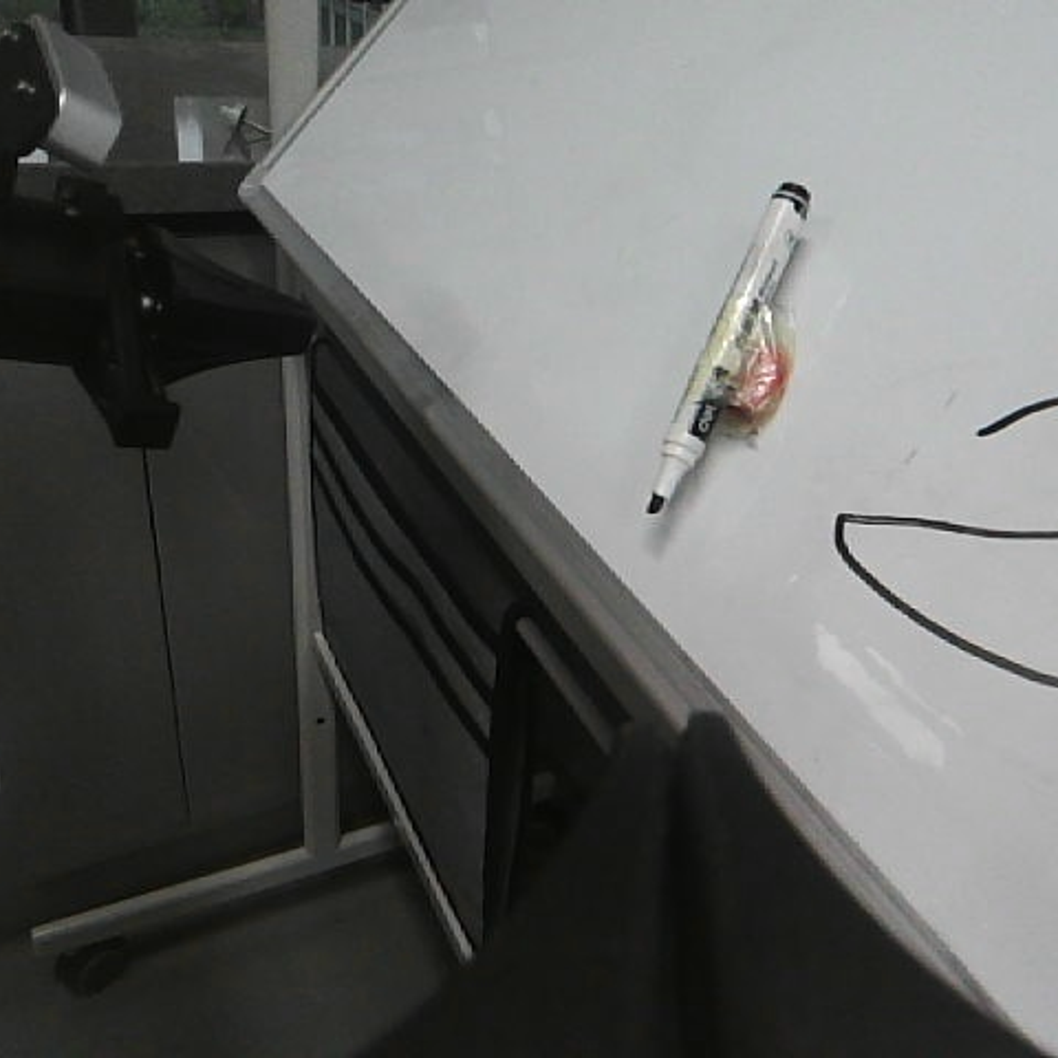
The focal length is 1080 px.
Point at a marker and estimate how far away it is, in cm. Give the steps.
Pixel: (717, 373)
Endpoints: (654, 512), (800, 186)
Apparent span = √((800 − 654)² + (512 − 186)²) = 357 px
Physical span ≈ 13.6 cm
Distance from the camera = focal length × physical span ÷ apparent span = 1080 × 13.6 ÷ 357 = 41.1 cm
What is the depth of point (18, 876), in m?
1.151
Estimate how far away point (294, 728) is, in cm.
119.4
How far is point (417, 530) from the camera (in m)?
0.670
